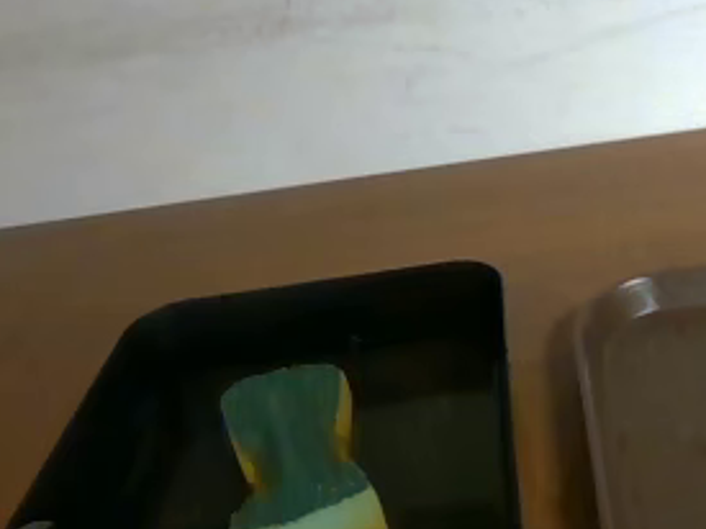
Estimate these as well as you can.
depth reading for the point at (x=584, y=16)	55.9 centimetres
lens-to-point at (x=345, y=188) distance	62.7 centimetres
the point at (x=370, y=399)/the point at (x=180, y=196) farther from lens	the point at (x=180, y=196)
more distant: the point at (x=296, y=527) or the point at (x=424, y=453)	the point at (x=424, y=453)
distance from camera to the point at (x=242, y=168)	66.0 centimetres
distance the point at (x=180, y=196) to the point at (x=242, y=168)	5.7 centimetres
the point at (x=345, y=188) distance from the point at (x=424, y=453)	30.4 centimetres
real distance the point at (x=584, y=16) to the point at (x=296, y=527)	41.0 centimetres
